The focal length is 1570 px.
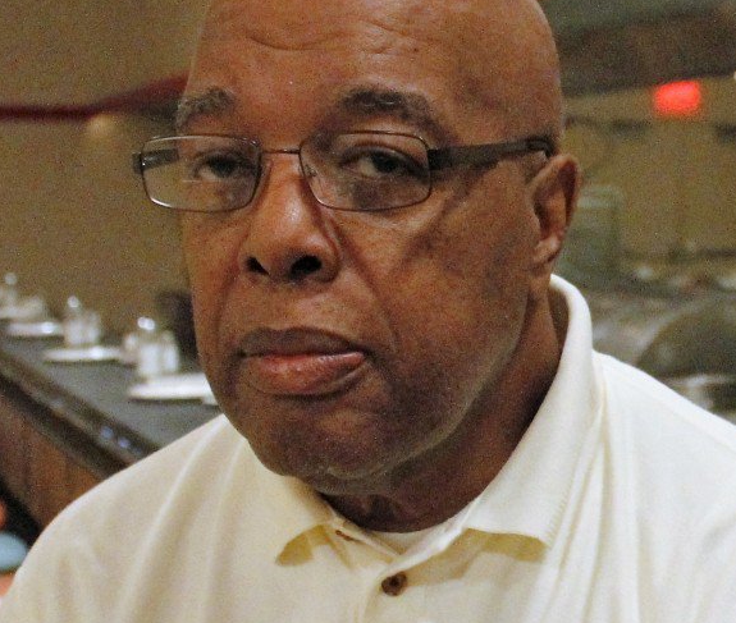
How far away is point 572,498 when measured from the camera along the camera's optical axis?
3.69 feet

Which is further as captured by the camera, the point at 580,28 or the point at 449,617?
the point at 580,28

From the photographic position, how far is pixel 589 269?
7.20 meters

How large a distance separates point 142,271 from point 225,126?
38.3 feet

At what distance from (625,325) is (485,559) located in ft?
13.0

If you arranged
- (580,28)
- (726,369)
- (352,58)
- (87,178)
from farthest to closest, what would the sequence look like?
(87,178) → (580,28) → (726,369) → (352,58)

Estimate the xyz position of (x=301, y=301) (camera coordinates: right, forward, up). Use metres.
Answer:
(-0.04, 1.05, 0.01)

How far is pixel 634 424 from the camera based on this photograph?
1.17m

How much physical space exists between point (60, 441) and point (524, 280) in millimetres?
3547

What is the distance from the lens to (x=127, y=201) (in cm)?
1262

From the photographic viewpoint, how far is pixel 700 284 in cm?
734

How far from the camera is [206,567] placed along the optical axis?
3.98 ft

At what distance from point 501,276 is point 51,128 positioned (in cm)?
1182

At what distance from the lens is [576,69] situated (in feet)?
22.5

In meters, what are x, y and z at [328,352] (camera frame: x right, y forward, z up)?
(-0.03, 1.05, -0.03)

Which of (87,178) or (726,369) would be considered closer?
(726,369)

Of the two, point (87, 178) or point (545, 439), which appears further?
point (87, 178)

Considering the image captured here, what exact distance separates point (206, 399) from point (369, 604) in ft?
10.1

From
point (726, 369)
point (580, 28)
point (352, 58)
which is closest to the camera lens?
point (352, 58)

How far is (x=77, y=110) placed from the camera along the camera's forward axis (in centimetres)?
1256

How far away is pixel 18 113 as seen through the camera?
1242 cm

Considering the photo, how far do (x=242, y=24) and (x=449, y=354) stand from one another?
0.88ft

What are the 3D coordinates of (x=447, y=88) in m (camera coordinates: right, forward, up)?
(0.05, 1.06, 0.15)
